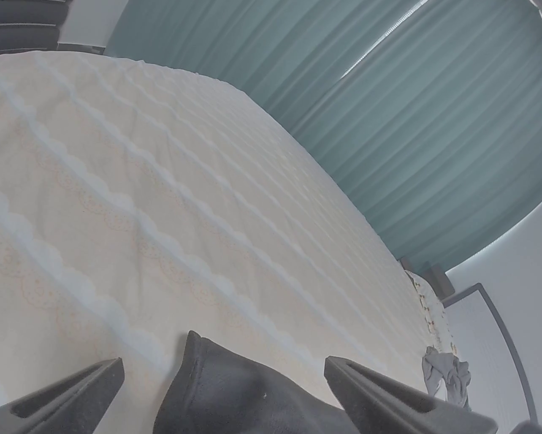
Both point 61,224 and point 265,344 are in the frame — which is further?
point 265,344

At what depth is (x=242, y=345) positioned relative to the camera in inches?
5.96

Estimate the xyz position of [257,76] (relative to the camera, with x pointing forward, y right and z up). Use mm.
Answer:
(1352, -53, 922)

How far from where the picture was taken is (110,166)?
167mm

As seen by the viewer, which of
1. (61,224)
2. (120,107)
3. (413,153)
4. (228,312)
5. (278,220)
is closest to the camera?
(61,224)

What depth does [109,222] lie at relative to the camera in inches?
5.27

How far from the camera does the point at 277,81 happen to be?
4.412ft

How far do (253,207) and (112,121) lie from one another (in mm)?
212

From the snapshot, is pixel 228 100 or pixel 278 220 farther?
pixel 228 100

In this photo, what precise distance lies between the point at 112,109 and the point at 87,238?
194 mm

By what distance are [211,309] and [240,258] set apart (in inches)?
2.84

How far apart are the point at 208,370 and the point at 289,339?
0.112 metres

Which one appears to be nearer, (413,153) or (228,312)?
(228,312)

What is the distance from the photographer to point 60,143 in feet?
0.445

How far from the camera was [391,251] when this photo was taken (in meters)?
1.695

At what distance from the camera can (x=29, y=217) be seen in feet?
0.289

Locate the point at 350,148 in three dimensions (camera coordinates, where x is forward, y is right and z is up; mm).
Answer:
(1442, 527, 455)

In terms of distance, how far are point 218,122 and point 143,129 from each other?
9.50 inches

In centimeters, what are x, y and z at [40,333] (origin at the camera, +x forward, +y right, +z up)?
(6.0, -11.3, -5.4)

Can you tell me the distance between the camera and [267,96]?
1395 millimetres

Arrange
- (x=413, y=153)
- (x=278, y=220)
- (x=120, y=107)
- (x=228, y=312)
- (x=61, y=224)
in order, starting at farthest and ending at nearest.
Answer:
1. (x=413, y=153)
2. (x=278, y=220)
3. (x=120, y=107)
4. (x=228, y=312)
5. (x=61, y=224)

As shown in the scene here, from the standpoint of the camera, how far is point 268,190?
0.395 m

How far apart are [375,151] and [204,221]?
1488mm
